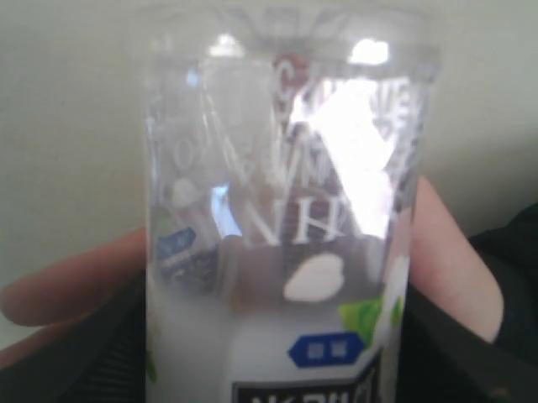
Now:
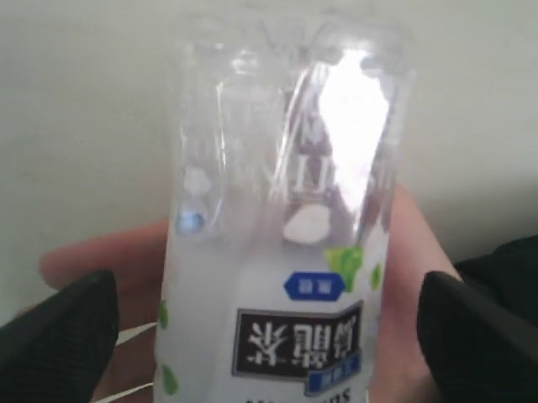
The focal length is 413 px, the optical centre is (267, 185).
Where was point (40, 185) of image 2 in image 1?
[11, 147]
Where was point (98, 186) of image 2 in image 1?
[74, 145]
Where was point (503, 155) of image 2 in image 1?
[516, 88]
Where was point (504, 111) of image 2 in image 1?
[518, 37]
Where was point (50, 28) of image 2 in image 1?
out of view
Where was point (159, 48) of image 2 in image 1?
out of view
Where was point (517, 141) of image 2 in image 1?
[532, 71]
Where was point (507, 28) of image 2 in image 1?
out of view
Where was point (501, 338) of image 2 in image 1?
on the gripper
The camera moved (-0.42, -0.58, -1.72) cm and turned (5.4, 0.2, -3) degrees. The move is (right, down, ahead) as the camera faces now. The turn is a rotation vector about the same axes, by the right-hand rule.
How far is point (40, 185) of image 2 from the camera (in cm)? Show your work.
In image 1: (11, 147)
Lens distortion: small
With the camera's turn undone = (11, 147) rotated by (-5.4, -0.2, 3) degrees = (12, 173)
Shift in x = 12 - 40 = -28 px
Pixels from centre = 12 - 267 = -255 px
Depth = (focal length * move right - pixels from centre * move ahead) / shift = (413 * (-0.42) - (-255) * (-1.72)) / (-28) = (-173.46 - 438.6) / (-28) = -612.06 / (-28) = 21.9 cm
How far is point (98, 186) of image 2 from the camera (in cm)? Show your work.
In image 1: (74, 145)
Lens distortion: small
With the camera's turn undone = (74, 145) rotated by (-5.4, -0.2, 3) degrees = (75, 174)
Shift in x = 75 - 98 = -23 px
Pixels from centre = 75 - 267 = -192 px
Depth = (focal length * move right - pixels from centre * move ahead) / shift = (413 * (-0.42) - (-192) * (-1.72)) / (-23) = (-173.46 - 330.24) / (-23) = -503.7 / (-23) = 21.9 cm
